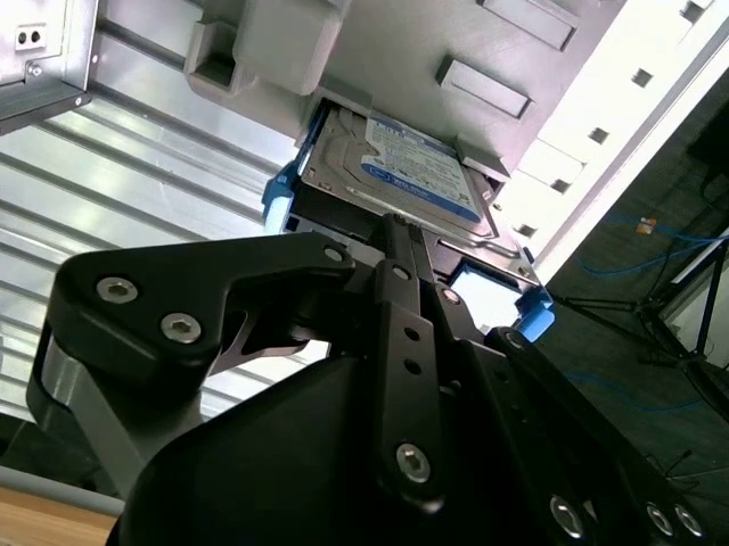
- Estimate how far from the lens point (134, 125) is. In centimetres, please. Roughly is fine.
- 30 centimetres
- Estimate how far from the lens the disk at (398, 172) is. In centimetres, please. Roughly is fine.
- 20 centimetres
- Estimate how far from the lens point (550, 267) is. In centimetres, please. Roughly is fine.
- 35 centimetres
